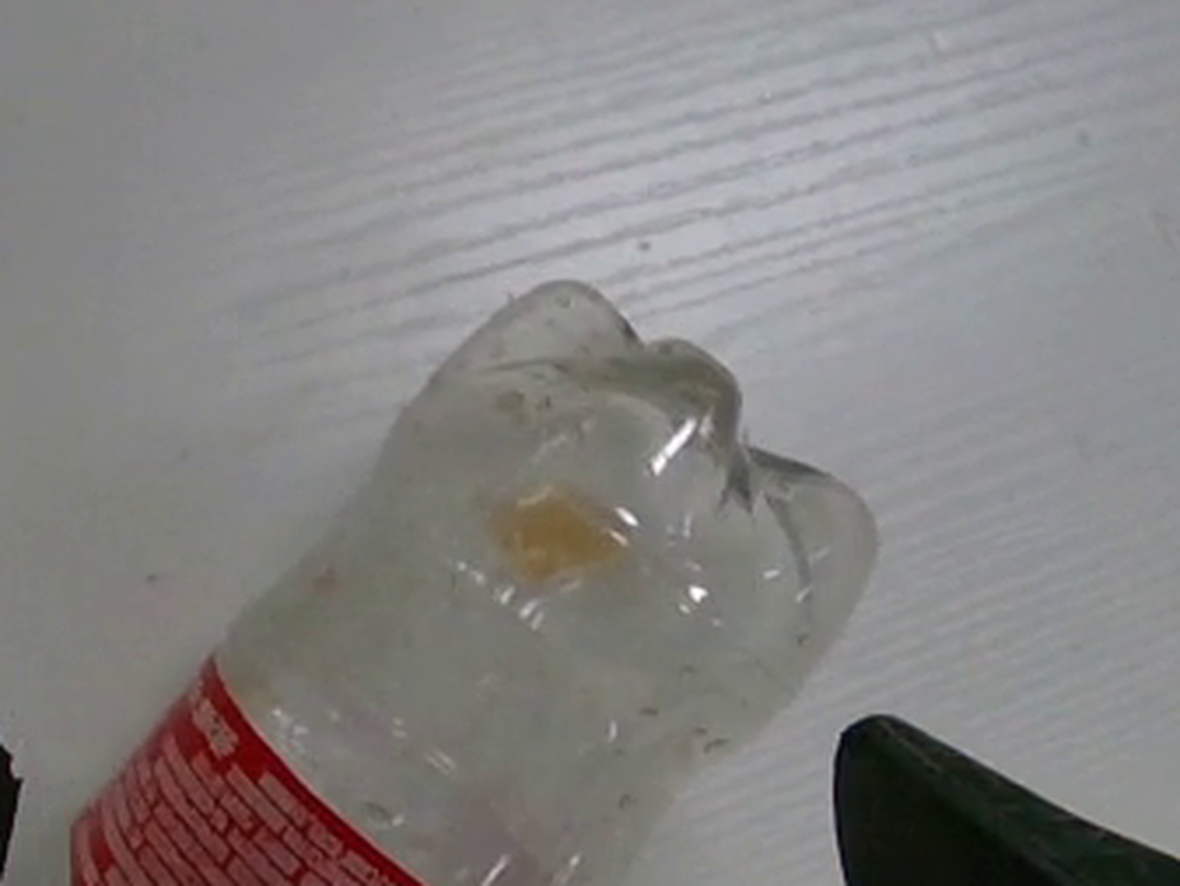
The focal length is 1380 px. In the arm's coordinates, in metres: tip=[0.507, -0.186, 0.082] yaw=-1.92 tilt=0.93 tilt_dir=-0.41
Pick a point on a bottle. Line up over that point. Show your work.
Bottle: at (575, 590)
Going straight down, the gripper lands at: (415, 738)
Error right in the picture ≈ 0.019 m
Error up in the picture ≈ 0.017 m
Picture right, in the arm's axes = (cos(yaw), sin(yaw)) = (cos(-1.92), sin(-1.92)) = (-0.342, -0.940)
Picture up, in the arm's axes = (-sin(yaw), cos(yaw)) = (0.940, -0.342)
Move = error right * picture right + error up * picture up = 0.019 * (-0.342, -0.940) + 0.017 * (0.940, -0.342) = (0.009, -0.024) m
New position = tip + move = (0.507, -0.186) + (0.009, -0.024) = (0.516, -0.210) m
Distance to move = sqrt(0.009^2 + (-0.024)^2) = 0.026 m
Lined up to begin with (within 0.02 m)? 0.026 >= 0.02, so no
